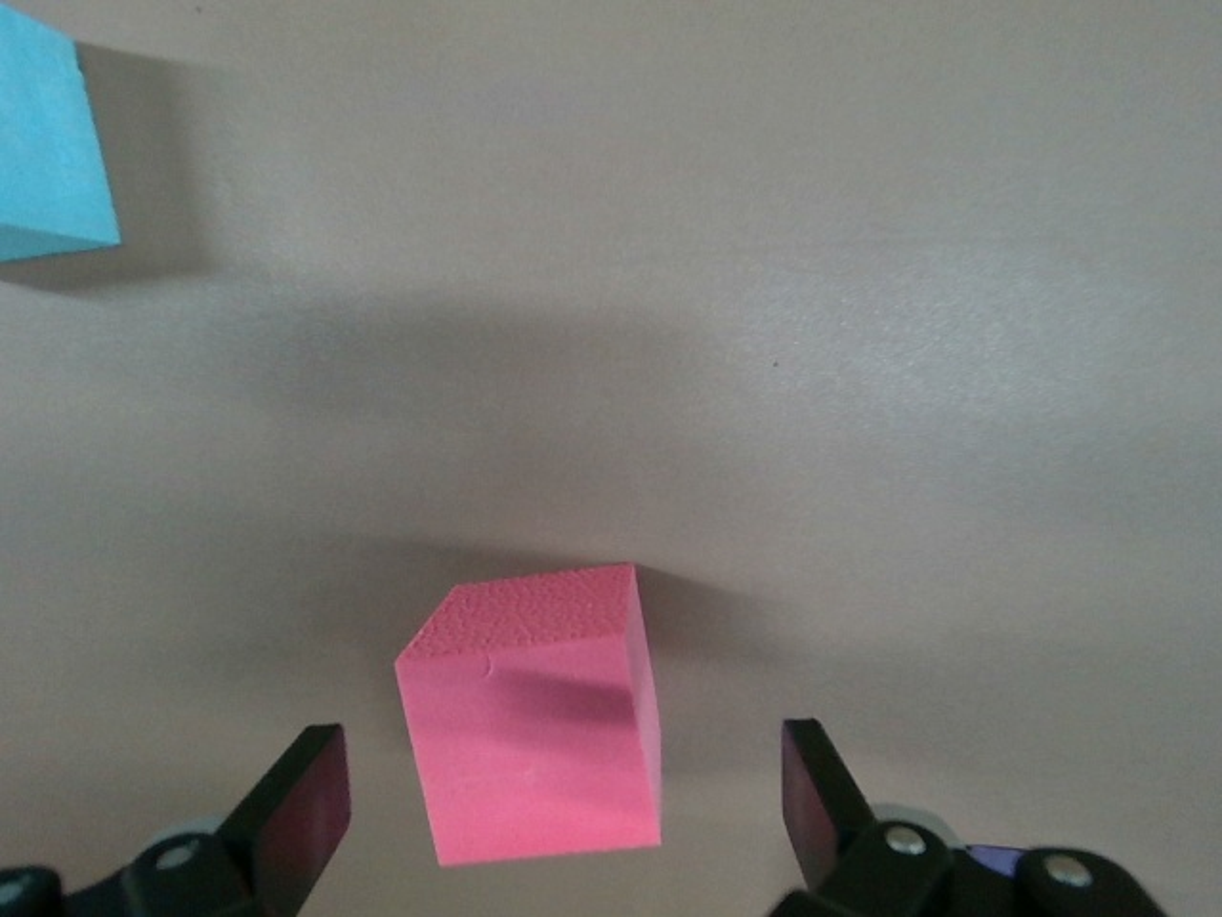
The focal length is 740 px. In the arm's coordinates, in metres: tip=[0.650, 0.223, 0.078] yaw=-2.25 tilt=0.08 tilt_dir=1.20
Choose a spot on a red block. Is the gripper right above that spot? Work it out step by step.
Red block: at (537, 742)
Going straight down, the gripper lands at: (574, 700)
Error right in the image ≈ -0.009 m
Error up in the image ≈ -0.011 m
Image right, in the arm's axes = (cos(yaw), sin(yaw)) = (cos(-2.25), sin(-2.25)) = (-0.628, -0.778)
Image up, in the arm's axes = (-sin(yaw), cos(yaw)) = (0.778, -0.628)
Move = error right * image right + error up * image up = -0.009 * (-0.628, -0.778) + (-0.011) * (0.778, -0.628) = (-0.003, 0.014) m
New position = tip + move = (0.650, 0.223) + (-0.003, 0.014) = (0.647, 0.237) m
Length of the move = sqrt((-0.003)^2 + 0.014^2) = 0.014 m
Lined up (within 0.02 m)? 0.014 < 0.02, so yes
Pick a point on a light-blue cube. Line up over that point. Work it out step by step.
Light-blue cube: at (52, 140)
Going straight down, the gripper lands at: (574, 700)
Error right in the image ≈ -0.151 m
Error up in the image ≈ 0.146 m
Image right, in the arm's axes = (cos(yaw), sin(yaw)) = (cos(-2.25), sin(-2.25)) = (-0.628, -0.778)
Image up, in the arm's axes = (-sin(yaw), cos(yaw)) = (0.778, -0.628)
Move = error right * image right + error up * image up = -0.151 * (-0.628, -0.778) + 0.146 * (0.778, -0.628) = (0.208, 0.026) m
New position = tip + move = (0.650, 0.223) + (0.208, 0.026) = (0.858, 0.249) m
Length of the move = sqrt(0.208^2 + 0.026^2) = 0.210 m
Lined up already (within 0.02 m)? 0.210 >= 0.02, so no
